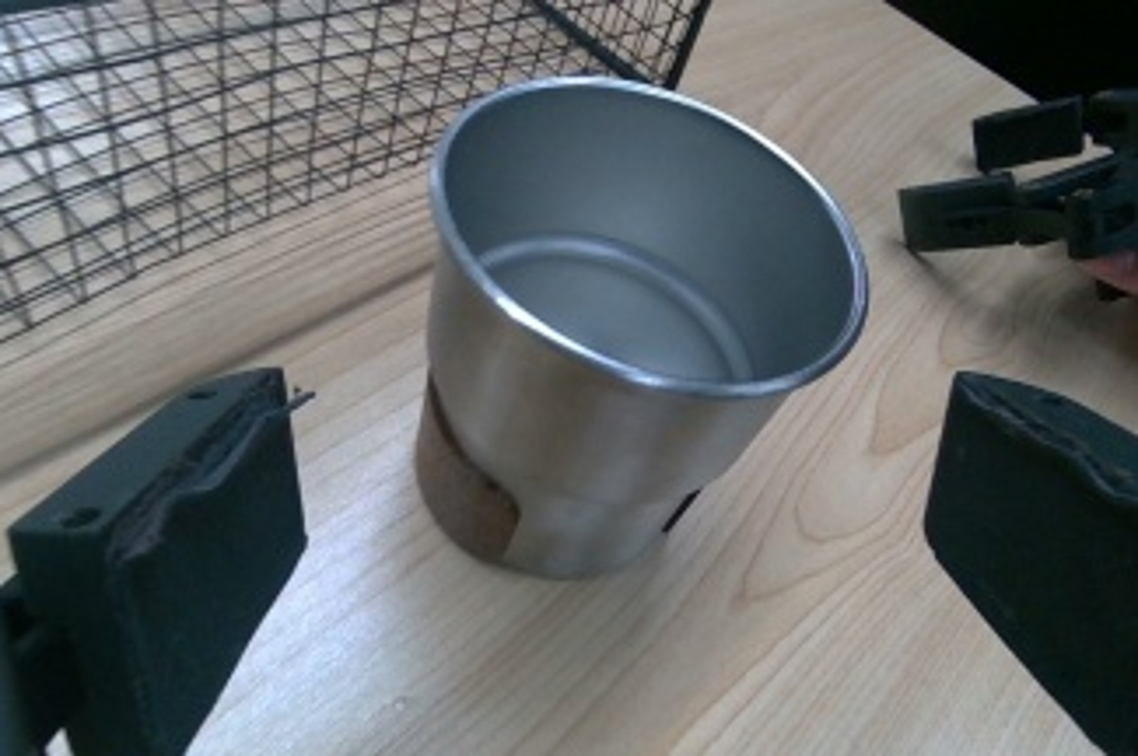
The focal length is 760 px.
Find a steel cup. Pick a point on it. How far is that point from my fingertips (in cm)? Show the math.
Where the fingertips would meet: pixel (635, 434), depth ~ 11.2 cm
Steel cup: pixel (639, 316), depth ~ 18.6 cm
Forward = object depth - fingertip depth = 18.6 - 11.2 = 7.4 cm
Right of the fingertips ~ 0.8 cm
Down from the fingertips ~ -2.7 cm
Straight-line distance = sqrt(forward**2 + right**2 + down**2) = sqrt(7.4**2 + 0.8**2 + (-2.7)**2) = 7.9 cm
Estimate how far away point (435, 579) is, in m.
0.173
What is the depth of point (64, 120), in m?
0.224
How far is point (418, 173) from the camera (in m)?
0.250
